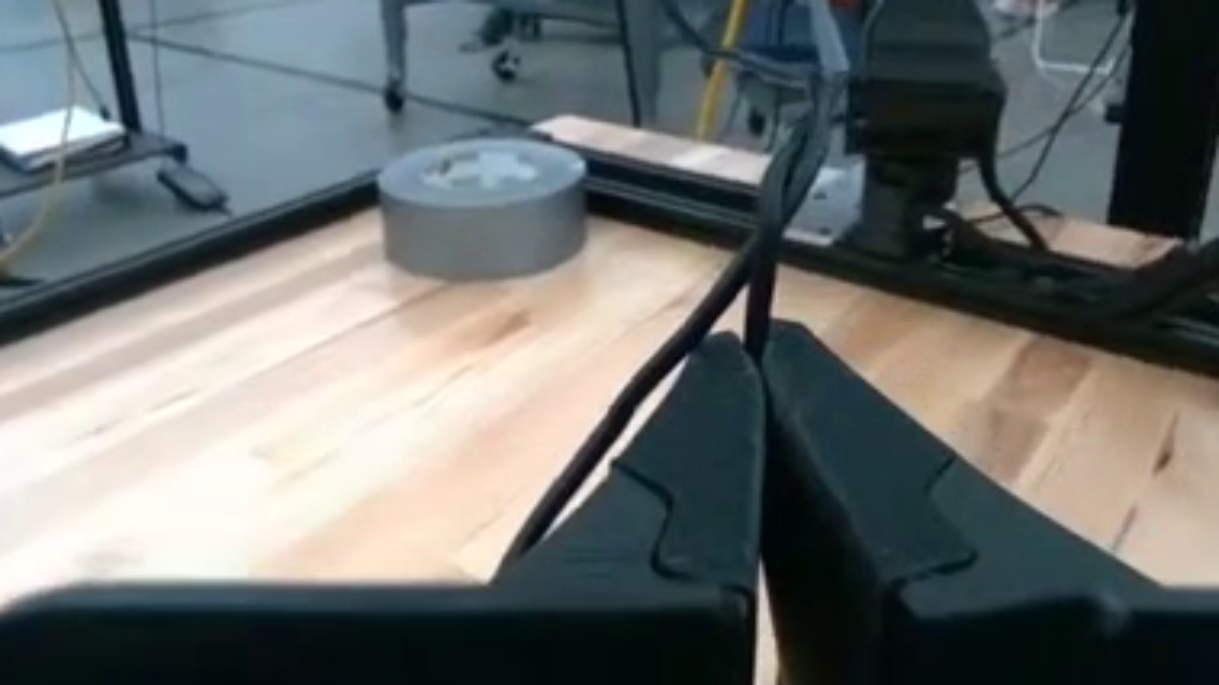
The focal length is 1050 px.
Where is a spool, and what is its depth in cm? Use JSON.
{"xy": [484, 207], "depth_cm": 63.4}
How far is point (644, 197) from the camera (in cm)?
73.3
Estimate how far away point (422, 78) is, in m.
3.805
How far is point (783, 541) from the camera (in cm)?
8.9
